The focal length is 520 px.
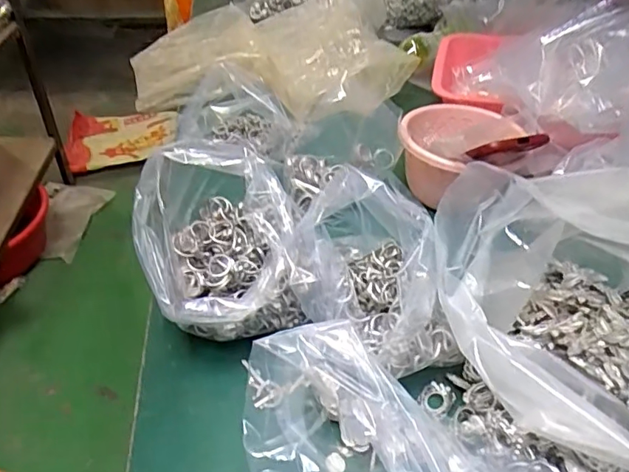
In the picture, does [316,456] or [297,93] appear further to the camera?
[297,93]

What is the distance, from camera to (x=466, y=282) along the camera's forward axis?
16.38 inches

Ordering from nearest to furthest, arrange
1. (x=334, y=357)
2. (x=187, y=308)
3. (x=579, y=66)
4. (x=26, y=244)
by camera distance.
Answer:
(x=334, y=357) → (x=187, y=308) → (x=579, y=66) → (x=26, y=244)

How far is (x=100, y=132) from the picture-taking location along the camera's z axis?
6.524ft

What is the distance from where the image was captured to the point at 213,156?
0.424m

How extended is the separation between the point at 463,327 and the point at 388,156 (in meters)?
0.297

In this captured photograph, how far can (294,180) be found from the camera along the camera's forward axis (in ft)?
1.946

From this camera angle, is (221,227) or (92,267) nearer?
(221,227)

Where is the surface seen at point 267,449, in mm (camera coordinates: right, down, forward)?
(-31, 141, 345)

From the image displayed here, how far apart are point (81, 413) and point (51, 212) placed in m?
0.746

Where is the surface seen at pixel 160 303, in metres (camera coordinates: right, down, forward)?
(-0.116, 0.051, 0.390)

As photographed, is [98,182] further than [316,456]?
Yes

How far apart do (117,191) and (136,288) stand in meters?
0.384

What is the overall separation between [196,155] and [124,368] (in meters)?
0.993

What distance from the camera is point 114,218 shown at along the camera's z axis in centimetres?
181.9

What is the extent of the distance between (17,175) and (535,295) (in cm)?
145.0

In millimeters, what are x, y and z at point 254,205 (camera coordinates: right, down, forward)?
(-52, -26, 445)

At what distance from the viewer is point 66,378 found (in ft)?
4.002

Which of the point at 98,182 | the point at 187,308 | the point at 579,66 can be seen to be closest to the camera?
the point at 187,308

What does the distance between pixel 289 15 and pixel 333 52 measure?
17.4 centimetres

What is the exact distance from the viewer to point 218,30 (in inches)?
35.46

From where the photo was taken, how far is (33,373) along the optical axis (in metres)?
1.232

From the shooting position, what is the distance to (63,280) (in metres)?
1.486
